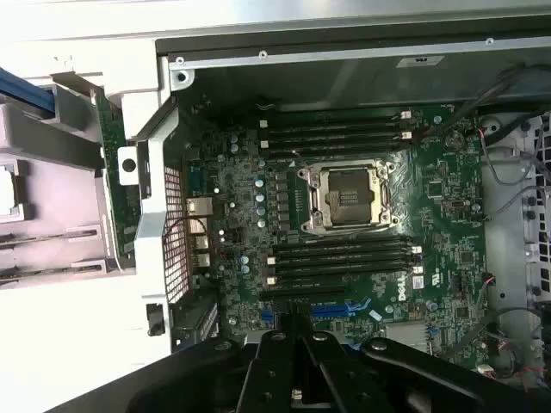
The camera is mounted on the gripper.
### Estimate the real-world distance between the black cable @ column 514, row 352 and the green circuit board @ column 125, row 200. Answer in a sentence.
The distance is about 427 millimeters.

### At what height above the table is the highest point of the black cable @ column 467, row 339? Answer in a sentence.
Its top is 18 millimeters up.

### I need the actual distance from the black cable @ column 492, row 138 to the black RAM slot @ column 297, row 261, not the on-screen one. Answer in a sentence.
They're about 252 millimeters apart.

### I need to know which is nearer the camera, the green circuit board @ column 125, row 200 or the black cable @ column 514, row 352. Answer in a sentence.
That's the green circuit board.

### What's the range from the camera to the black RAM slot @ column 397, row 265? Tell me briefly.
353 millimeters or so.

